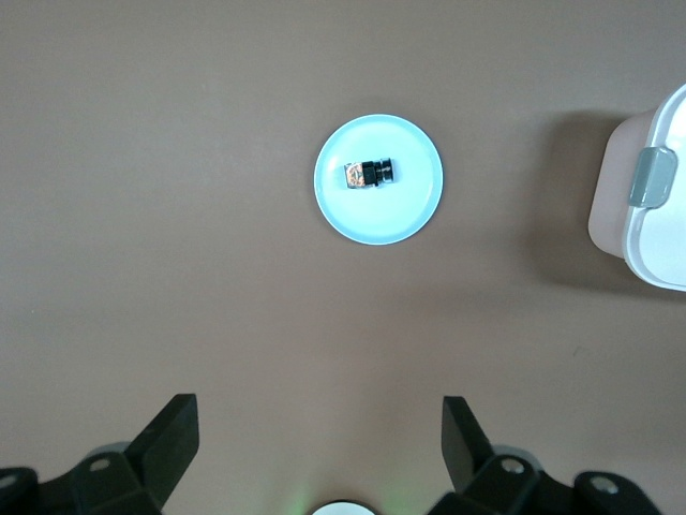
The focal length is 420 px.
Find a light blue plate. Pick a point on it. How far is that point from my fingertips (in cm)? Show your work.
Where the fingertips would meet: pixel (320, 419), depth: about 16.4 cm
Light blue plate: pixel (384, 214), depth: about 62.1 cm
Ahead = object depth - fingertip depth = 62.1 - 16.4 = 45.7 cm
Right of the fingertips: about 6.7 cm
Down from the fingertips: about -13.4 cm
Distance = sqrt(ahead^2 + right^2 + down^2) = sqrt(45.7^2 + 6.7^2 + (-13.4)^2) = 48.1 cm
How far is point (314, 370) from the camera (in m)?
0.678
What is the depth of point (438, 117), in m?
0.600
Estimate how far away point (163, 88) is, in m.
0.609
